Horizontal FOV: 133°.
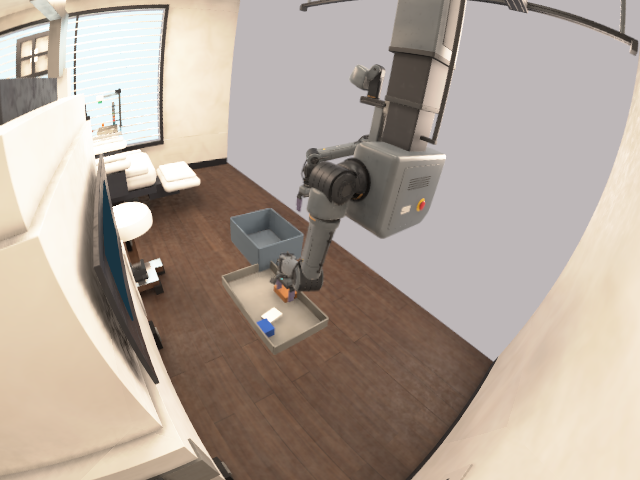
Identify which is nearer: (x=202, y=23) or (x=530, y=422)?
(x=530, y=422)

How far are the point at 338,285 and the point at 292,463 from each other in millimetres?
1551

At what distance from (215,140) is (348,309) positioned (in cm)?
370.2

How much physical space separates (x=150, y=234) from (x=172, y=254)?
1.650ft

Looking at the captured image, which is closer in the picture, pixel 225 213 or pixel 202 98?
pixel 225 213

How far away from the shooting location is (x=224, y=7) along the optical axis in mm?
3041

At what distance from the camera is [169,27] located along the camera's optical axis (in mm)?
2742

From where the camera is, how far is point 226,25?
10.682 ft

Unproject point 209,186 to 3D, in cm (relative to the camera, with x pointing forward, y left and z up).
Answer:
(380.4, 163.1, 79.0)

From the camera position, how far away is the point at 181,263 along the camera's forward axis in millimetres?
2341

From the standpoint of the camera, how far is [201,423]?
1229 mm

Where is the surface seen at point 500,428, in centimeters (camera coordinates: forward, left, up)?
(63.4, -60.7, -63.4)

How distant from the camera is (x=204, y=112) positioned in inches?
153.58

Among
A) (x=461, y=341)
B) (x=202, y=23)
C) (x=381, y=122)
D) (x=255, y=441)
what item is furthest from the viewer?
(x=202, y=23)

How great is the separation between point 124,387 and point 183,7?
4638 millimetres

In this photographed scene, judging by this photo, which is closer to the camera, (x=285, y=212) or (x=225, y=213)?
(x=225, y=213)

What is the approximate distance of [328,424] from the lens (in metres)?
1.366

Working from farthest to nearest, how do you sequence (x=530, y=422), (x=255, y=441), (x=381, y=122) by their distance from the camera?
(x=255, y=441), (x=381, y=122), (x=530, y=422)

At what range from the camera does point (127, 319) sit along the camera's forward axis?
479 millimetres

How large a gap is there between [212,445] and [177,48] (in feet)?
15.241

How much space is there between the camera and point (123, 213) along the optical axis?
167.5cm

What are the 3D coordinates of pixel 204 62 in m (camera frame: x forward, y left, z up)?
(3.421, 1.798, 2.764)

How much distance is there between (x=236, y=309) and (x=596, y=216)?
8.146 feet
